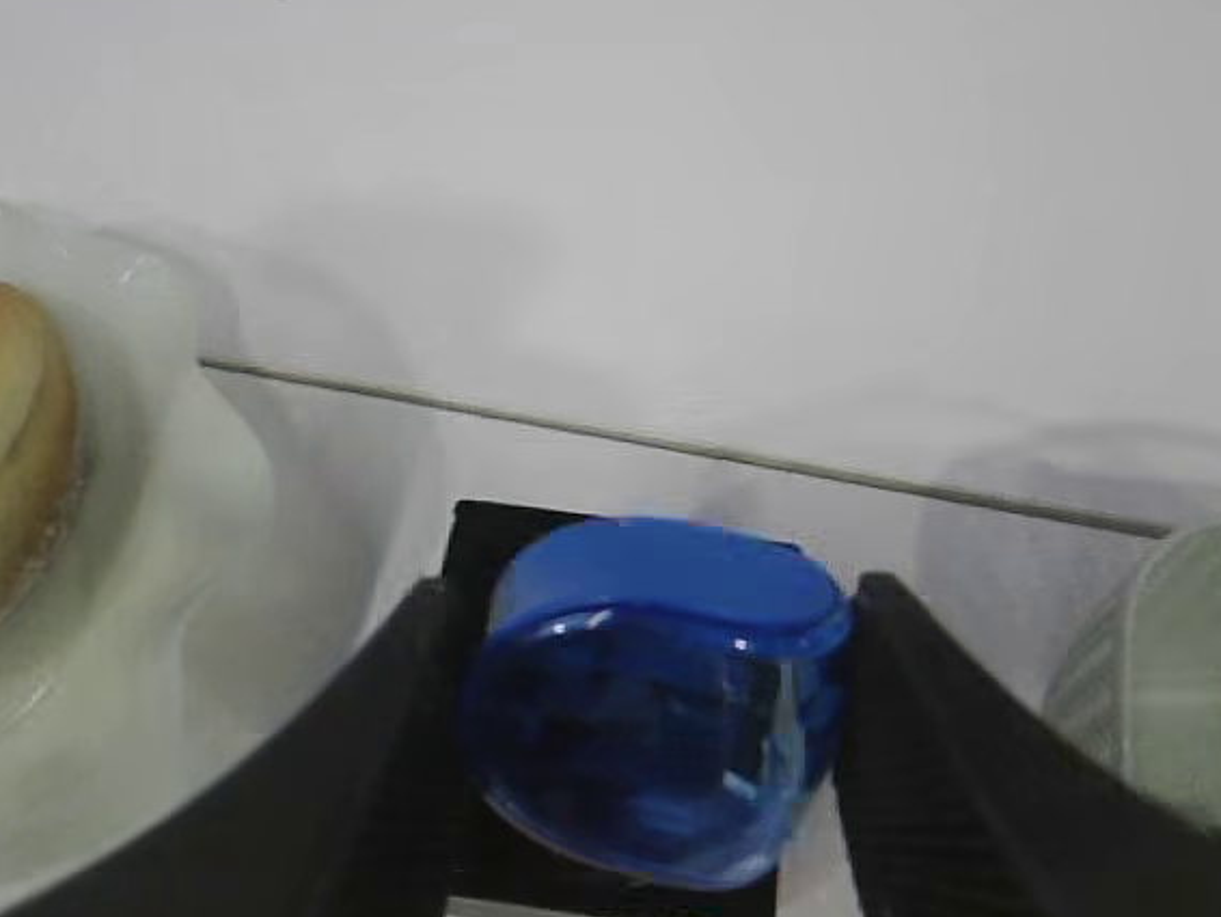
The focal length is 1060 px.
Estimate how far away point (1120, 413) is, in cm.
35.3
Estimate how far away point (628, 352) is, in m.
0.362
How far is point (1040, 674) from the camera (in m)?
0.312
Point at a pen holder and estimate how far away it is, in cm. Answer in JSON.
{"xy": [475, 540], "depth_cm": 21.6}
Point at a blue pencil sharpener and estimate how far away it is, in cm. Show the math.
Location: (656, 693)
Edges: (477, 654), (834, 739)
Size in pixels = √((834 - 477)² + (739 - 654)²) = 367 px
Actual size ≈ 3.8 cm
Depth = focal length · actual size / size in pixels = 1060 · 3.8 / 367 = 11.0 cm
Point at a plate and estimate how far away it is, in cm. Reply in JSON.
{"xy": [180, 555], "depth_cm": 31.0}
